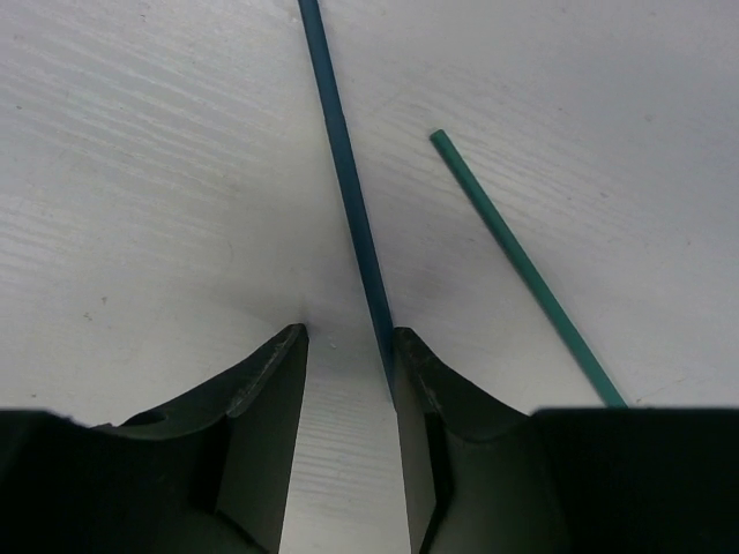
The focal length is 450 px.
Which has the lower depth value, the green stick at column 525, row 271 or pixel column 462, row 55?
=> pixel column 462, row 55
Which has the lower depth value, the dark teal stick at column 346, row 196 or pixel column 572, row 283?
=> the dark teal stick at column 346, row 196
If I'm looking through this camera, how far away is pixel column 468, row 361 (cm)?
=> 16 centimetres
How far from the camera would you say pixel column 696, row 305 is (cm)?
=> 17 centimetres
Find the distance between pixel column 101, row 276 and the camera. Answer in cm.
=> 14 centimetres
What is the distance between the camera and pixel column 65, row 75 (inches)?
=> 5 inches
